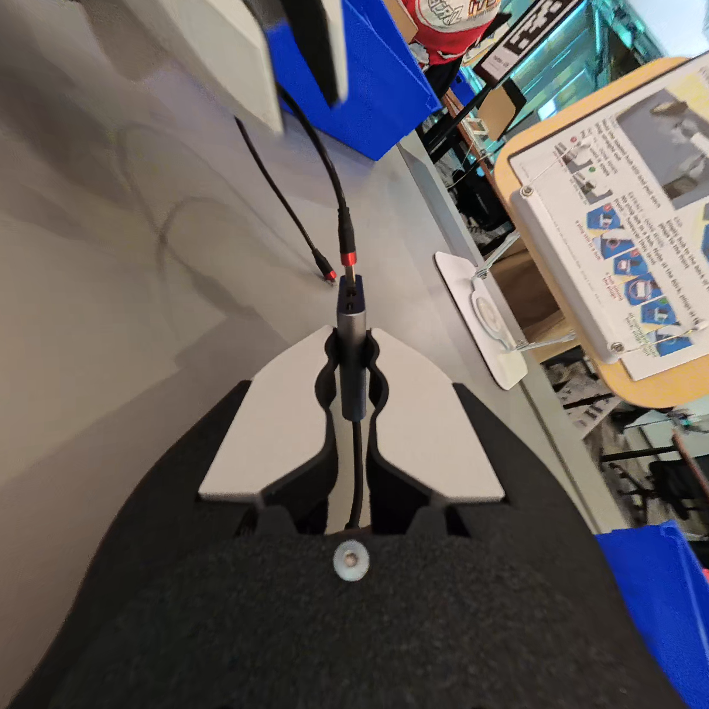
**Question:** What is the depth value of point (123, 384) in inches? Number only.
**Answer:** 4.9

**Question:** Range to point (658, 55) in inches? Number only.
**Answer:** 148.3

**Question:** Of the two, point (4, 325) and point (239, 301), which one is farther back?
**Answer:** point (239, 301)

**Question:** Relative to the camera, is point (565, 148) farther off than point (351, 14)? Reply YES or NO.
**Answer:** YES.

